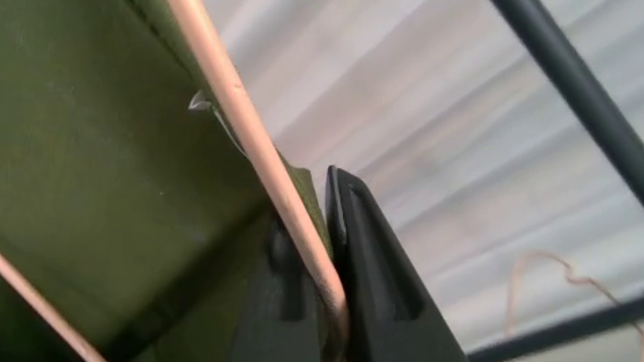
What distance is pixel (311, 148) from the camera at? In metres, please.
1.142 m
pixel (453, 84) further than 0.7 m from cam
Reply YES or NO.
YES
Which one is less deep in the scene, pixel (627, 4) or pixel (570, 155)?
pixel (627, 4)
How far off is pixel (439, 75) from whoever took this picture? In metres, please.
0.976 m
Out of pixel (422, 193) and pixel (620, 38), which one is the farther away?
pixel (422, 193)
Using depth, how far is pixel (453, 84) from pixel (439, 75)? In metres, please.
0.036 m
